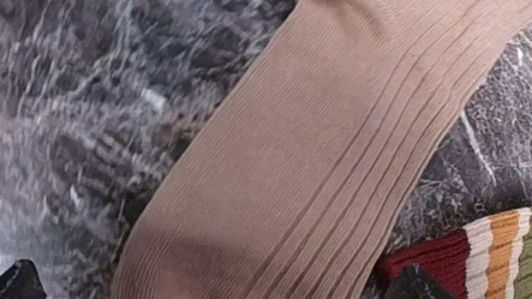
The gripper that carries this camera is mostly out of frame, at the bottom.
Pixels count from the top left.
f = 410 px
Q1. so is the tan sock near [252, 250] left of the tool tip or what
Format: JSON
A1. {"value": false}

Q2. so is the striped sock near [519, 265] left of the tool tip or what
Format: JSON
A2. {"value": false}

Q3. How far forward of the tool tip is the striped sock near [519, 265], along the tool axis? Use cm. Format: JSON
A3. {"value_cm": 4.1}

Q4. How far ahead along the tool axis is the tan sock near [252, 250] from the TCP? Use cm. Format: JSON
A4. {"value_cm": 4.1}

